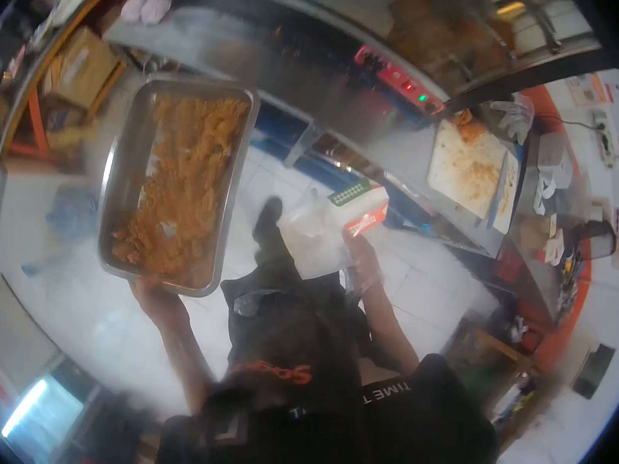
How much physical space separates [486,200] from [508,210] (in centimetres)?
15.7

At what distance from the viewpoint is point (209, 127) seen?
29.9 cm

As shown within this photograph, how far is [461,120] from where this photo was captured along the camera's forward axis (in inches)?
19.92

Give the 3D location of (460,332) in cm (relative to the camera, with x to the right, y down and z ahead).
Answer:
(143.0, 95.3, 177.6)

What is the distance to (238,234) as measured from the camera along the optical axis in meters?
1.39

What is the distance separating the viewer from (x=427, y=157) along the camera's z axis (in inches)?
22.72

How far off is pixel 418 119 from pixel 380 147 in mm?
145

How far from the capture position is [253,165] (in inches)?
49.74

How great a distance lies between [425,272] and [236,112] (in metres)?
1.70

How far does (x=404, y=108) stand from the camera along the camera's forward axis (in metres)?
0.52

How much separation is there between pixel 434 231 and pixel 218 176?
868mm

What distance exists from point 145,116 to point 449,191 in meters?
0.69

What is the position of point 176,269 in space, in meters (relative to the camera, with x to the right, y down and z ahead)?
(-0.188, 0.055, 0.299)

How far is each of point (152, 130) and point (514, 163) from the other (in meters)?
1.08

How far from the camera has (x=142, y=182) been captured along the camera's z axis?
29.6cm

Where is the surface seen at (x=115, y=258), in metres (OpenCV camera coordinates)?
(-0.283, 0.041, 0.263)

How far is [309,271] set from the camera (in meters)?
0.46

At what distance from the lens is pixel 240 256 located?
4.565 ft
